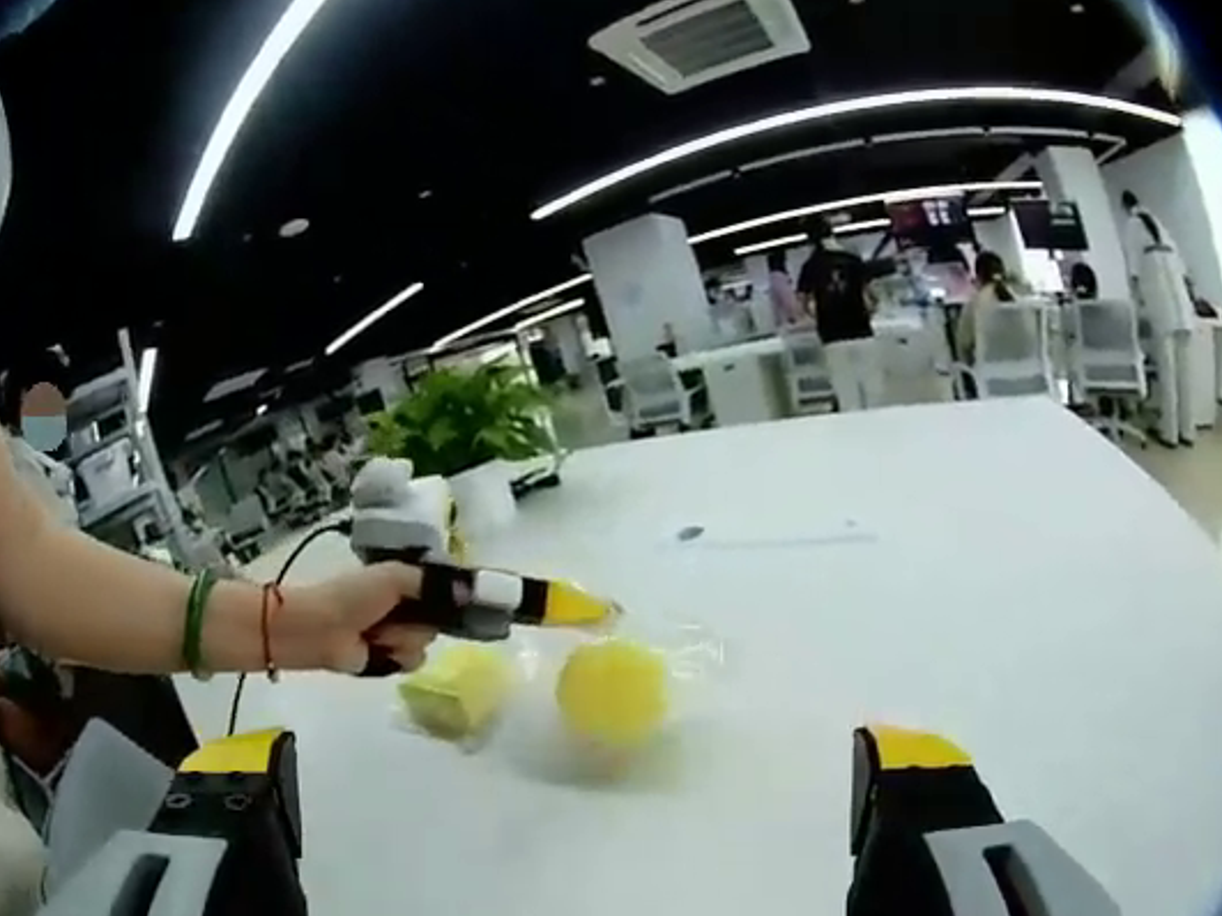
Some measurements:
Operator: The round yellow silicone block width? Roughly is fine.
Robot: ~0.07 m
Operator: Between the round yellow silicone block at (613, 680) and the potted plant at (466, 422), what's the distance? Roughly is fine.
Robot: ~0.64 m
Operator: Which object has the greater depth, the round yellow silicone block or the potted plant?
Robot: the potted plant
